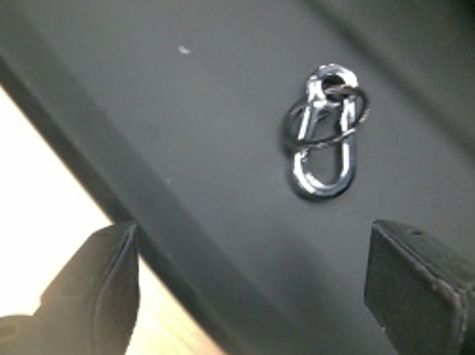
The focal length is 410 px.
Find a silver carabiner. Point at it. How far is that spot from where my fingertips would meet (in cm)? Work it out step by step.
Where the fingertips would meet: at (249, 248), depth ≈ 11.2 cm
Silver carabiner: at (342, 98), depth ≈ 15.5 cm
Forward = object depth - fingertip depth = 15.5 - 11.2 = 4.3 cm
Right of the fingertips ≈ 3.9 cm
Down from the fingertips ≈ -5.4 cm
Distance = √(forward² + right² + down²) = √(4.3² + 3.9² + (-5.4)²) = 7.9 cm
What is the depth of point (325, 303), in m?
0.15
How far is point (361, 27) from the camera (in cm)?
15.6
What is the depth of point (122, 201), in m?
0.16
